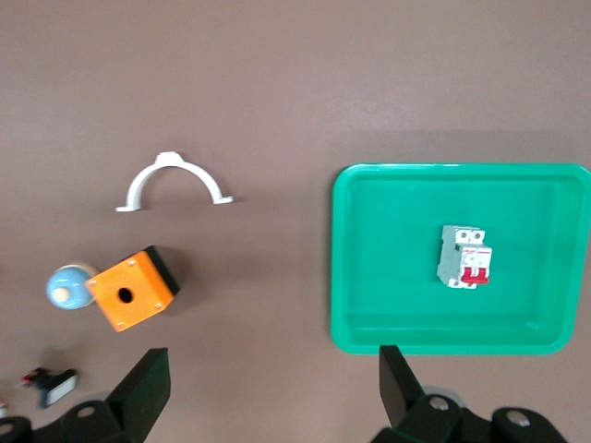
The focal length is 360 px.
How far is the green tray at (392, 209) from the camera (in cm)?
49.9
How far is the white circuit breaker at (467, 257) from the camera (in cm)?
45.4
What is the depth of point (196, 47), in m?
0.444
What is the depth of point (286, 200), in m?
0.482
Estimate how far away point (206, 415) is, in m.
0.554
